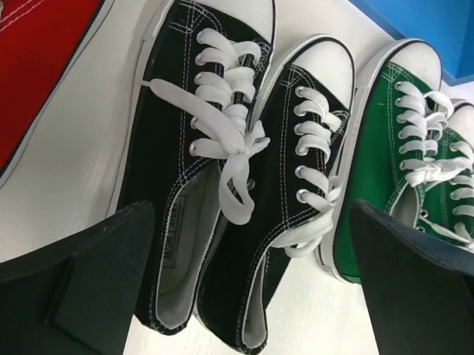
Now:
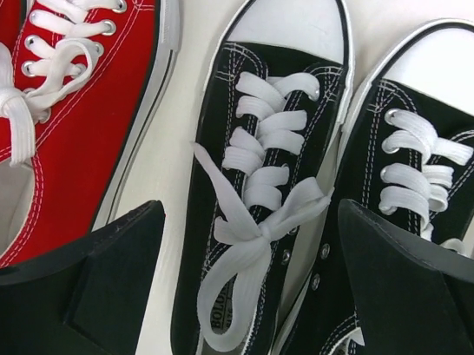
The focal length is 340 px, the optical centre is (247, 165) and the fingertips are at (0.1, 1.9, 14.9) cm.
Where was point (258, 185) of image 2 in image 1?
[235, 117]
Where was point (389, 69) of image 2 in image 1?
[296, 58]
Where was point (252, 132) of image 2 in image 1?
[221, 77]
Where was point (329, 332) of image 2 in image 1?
[262, 238]
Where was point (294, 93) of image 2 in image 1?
[248, 56]
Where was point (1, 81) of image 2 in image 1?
out of view
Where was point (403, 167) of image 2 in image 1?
[313, 123]
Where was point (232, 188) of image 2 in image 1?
[222, 114]
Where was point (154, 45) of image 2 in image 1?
out of view
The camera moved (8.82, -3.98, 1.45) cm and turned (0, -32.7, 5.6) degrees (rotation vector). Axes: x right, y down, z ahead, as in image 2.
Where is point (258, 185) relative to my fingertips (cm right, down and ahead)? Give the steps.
Match in image 1: (235, 117)
Lens distortion: small
Without the rotation = (235, 117) rotated by (0, 32.7, -5.6) degrees = (442, 100)
Shift in x = 442 - 258 = 184 px
Pixels from centre = 442 - 247 = 195 px
Depth = (focal length × move right - pixels from centre × move ahead) / shift = (340 × 8.82 - 195 × 1.45) / 184 = (2998.8 - 282.75) / 184 = 2716.05 / 184 = 14.8 cm
Right of the camera = (x - centre x) × depth / focal length = (258 - 247) × 14.8 / 340 = 0.5 cm
Down from the camera = (y - centre y) × depth / focal length = (185 - 165) × 14.8 / 340 = 0.9 cm
From the fingertips = (right, down, depth) - fingertips = (0.5, 0.9, 14.8) - (0.1, 1.9, 14.9) = (0.4, -1.0, -0.1) cm
Between the fingers? maybe
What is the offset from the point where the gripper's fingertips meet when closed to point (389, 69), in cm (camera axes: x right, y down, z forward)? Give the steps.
Match in image 1: (296, 58)
Lens distortion: small
Without the rotation = (296, 58) rotated by (0, 32.7, -5.6) degrees = (525, 9)
Shift in x = 525 - 389 = 136 px
Pixels from centre = 525 - 247 = 278 px
Depth = (focal length × move right - pixels from centre × move ahead) / shift = (340 × 8.82 - 278 × 1.45) / 136 = (2998.8 - 403.1) / 136 = 2595.7 / 136 = 19.1 cm
Right of the camera = (x - centre x) × depth / focal length = (389 - 247) × 19.1 / 340 = 8.0 cm
Down from the camera = (y - centre y) × depth / focal length = (69 - 165) × 19.1 / 340 = -5.4 cm
From the fingertips = (right, down, depth) - fingertips = (8.0, -5.4, 19.1) - (0.1, 1.9, 14.9) = (7.9, -7.3, 4.2) cm
Between the fingers? no
